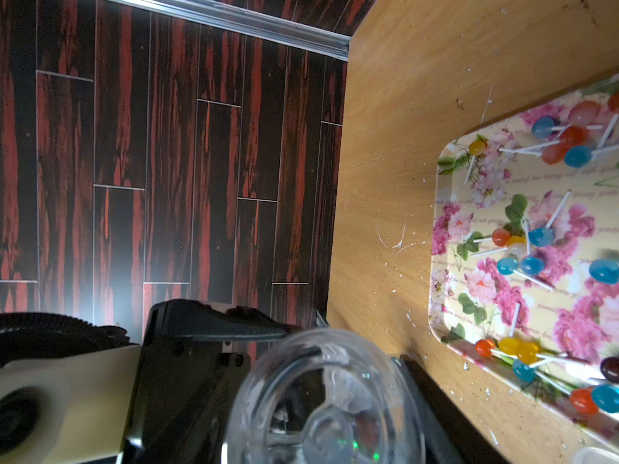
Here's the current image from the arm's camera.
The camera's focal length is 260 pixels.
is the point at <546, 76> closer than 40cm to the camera yes
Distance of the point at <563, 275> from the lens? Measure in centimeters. That's 19.2cm.
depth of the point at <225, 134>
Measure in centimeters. Roughly 69.4cm.
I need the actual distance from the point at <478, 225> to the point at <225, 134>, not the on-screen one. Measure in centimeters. Looks like 63.1cm.
